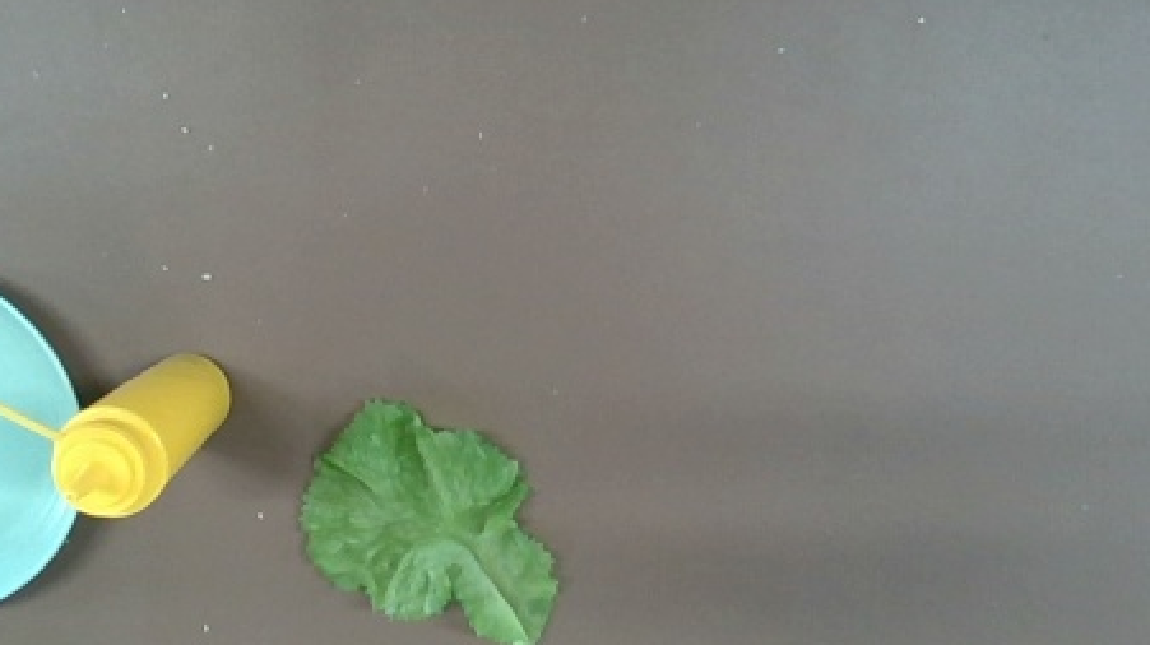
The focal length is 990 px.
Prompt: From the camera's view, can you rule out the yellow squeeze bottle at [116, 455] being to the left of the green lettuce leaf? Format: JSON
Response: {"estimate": "no"}

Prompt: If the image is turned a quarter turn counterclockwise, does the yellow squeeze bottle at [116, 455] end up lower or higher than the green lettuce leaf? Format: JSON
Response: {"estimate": "lower"}

